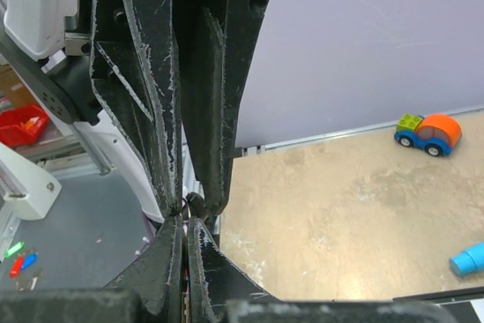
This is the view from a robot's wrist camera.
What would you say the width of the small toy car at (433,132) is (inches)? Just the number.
2.4
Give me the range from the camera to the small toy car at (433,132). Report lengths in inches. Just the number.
25.4
